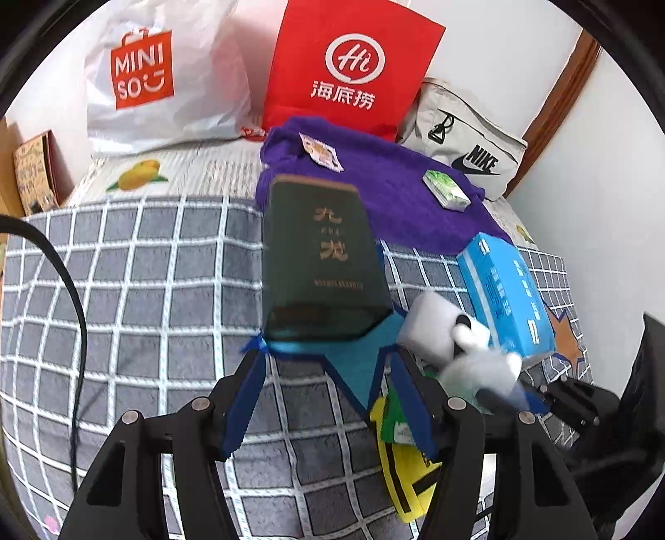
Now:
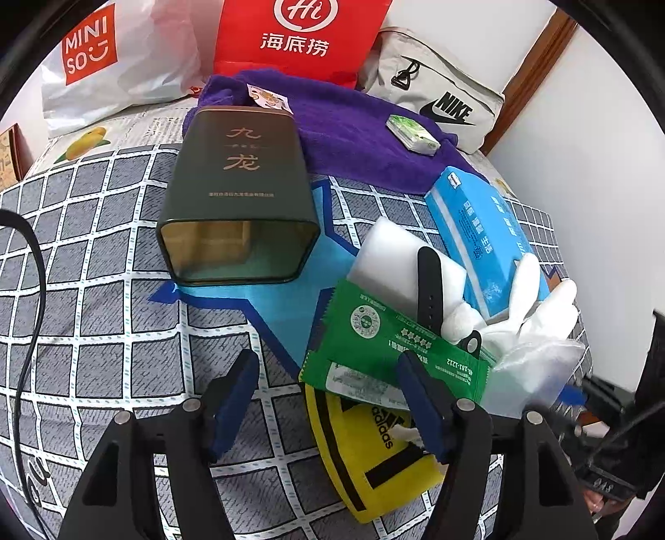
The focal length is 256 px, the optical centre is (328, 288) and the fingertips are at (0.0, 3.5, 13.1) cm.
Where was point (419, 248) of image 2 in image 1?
[456, 317]
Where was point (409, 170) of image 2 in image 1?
[446, 236]
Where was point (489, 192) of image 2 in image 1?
[512, 255]
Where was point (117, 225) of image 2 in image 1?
[197, 278]
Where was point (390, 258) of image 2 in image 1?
[433, 326]
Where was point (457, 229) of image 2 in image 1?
[483, 291]
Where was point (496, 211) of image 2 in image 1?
[516, 274]
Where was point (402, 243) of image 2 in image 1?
[442, 313]
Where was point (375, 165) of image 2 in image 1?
[419, 233]
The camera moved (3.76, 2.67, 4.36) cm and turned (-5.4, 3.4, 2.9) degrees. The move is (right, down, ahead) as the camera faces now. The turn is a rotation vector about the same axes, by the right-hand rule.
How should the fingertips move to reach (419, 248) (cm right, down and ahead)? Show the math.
Same point in image 1: (456, 317)
Lens distortion: too large to triangulate
Depth ≈ 16.9 cm
Right of the camera ≈ 6.4 cm
Down from the camera ≈ -2.8 cm
From the fingertips = (right, down, depth) - fingertips = (6.4, -2.8, 16.9) - (0.0, 3.5, 13.1) = (6.4, -6.3, 3.8) cm
Would closing now pinch that exact spot? no
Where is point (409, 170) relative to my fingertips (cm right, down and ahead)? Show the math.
Same point in image 1: (446, 236)
Lens distortion: too large to triangulate
Depth ≈ 23.0 cm
Right of the camera ≈ 8.2 cm
Down from the camera ≈ -11.9 cm
From the fingertips = (right, down, depth) - fingertips = (8.2, -11.9, 23.0) - (0.0, 3.5, 13.1) = (8.2, -15.4, 9.9) cm
Would closing now pinch that exact spot? no
